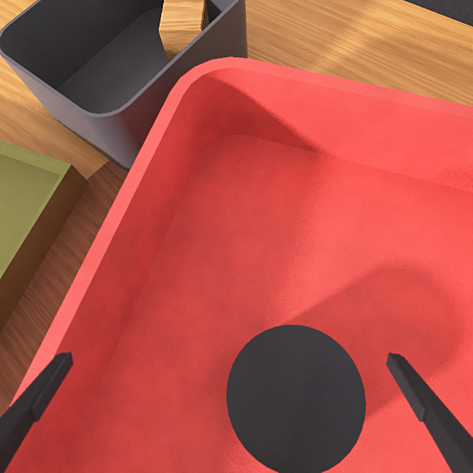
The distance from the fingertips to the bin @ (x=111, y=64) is 0.225 meters.
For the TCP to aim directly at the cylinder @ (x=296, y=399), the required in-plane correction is 0.025 meters right and 0.041 meters down.
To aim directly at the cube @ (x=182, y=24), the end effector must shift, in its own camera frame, up.
